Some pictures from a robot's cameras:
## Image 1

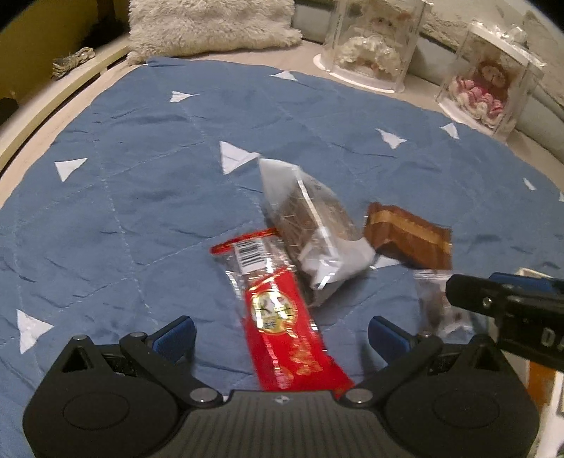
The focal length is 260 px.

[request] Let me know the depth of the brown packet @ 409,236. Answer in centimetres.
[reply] 20.5
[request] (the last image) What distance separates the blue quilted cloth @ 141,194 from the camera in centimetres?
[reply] 19.2
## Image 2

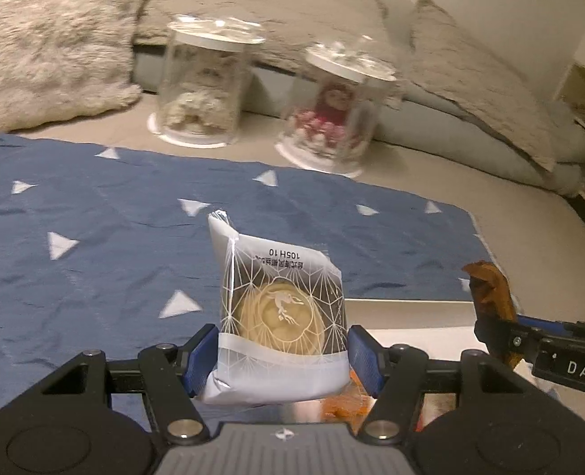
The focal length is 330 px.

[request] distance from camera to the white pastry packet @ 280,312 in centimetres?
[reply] 14.1
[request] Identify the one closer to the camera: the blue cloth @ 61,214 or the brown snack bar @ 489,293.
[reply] brown snack bar
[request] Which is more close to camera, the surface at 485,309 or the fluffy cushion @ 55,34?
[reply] surface at 485,309
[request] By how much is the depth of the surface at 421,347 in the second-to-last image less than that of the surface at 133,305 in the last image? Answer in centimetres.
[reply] 23.9
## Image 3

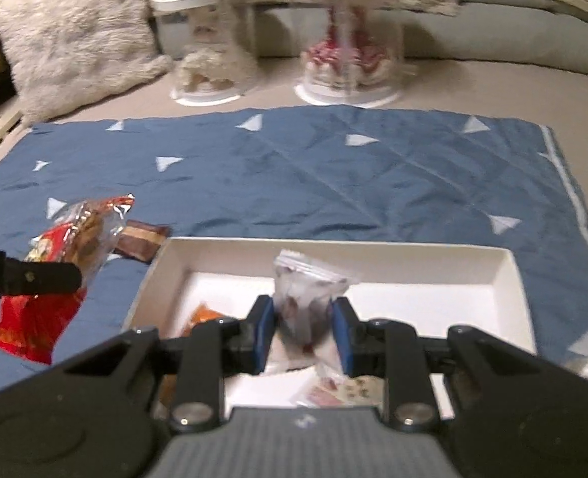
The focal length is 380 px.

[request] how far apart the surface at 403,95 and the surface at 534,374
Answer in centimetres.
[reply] 64.0
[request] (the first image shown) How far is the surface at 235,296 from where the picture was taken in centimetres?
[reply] 17.0
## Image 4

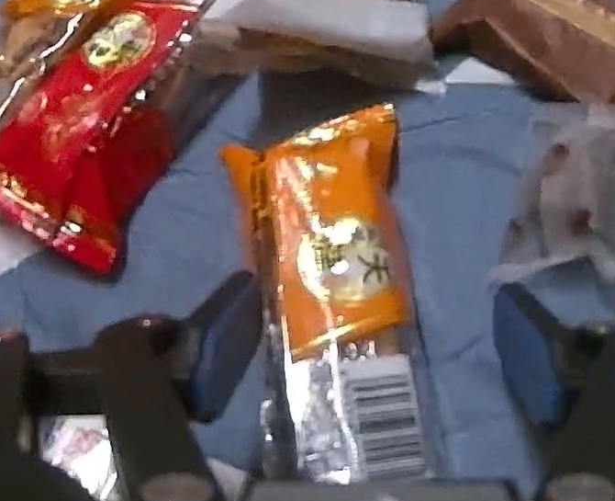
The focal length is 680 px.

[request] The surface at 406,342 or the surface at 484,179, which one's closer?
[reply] surface at 406,342
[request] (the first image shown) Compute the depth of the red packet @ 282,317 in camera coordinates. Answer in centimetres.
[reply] 14.5
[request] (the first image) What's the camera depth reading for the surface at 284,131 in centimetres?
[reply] 25.6
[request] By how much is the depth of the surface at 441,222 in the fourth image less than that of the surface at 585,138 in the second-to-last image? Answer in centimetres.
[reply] 27.4
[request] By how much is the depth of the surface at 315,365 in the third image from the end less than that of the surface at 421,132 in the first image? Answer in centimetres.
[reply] 16.0
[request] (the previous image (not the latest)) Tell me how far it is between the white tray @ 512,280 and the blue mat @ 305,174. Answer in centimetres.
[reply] 27.4
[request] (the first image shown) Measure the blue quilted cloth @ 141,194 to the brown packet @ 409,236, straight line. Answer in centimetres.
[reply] 22.8
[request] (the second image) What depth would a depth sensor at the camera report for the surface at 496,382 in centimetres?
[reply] 7.7
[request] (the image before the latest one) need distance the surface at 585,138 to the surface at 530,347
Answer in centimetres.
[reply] 46.8
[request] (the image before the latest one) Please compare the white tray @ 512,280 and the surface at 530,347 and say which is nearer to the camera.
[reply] surface at 530,347
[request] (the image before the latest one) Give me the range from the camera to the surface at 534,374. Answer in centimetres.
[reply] 6.1
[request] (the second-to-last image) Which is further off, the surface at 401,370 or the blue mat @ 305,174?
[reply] blue mat @ 305,174
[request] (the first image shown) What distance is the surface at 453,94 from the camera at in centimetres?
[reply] 38.1
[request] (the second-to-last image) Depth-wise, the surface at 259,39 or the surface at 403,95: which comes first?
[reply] surface at 403,95
